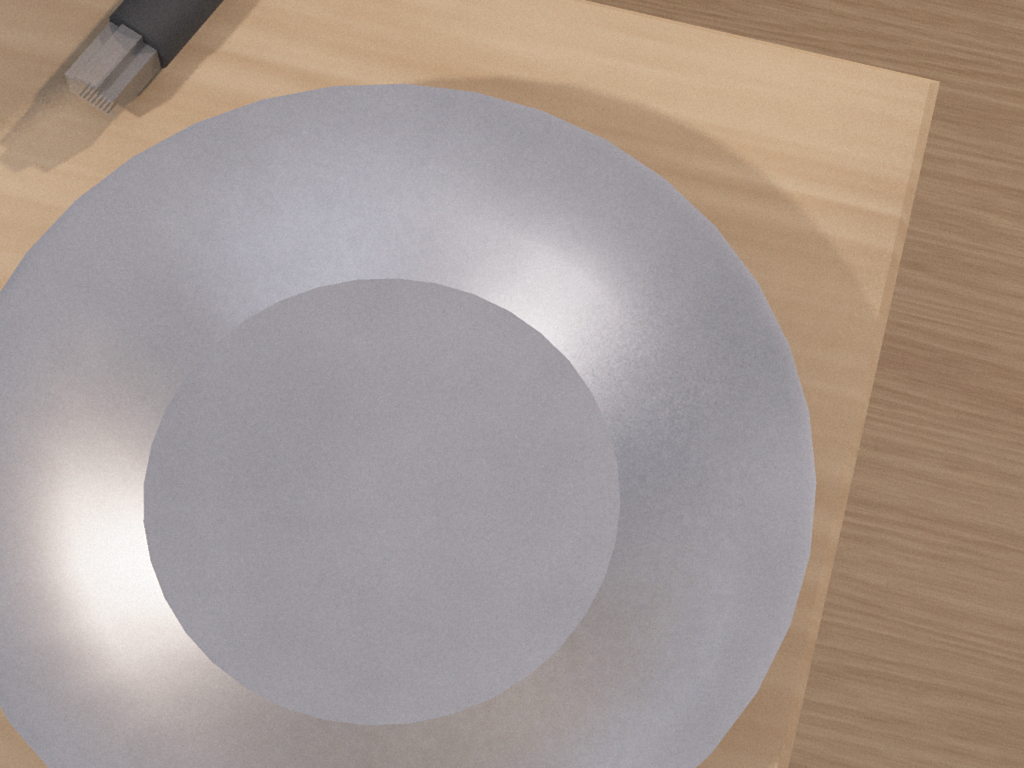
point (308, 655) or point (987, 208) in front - point (308, 655)
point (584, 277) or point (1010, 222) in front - point (584, 277)
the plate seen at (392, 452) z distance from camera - 0.459 meters
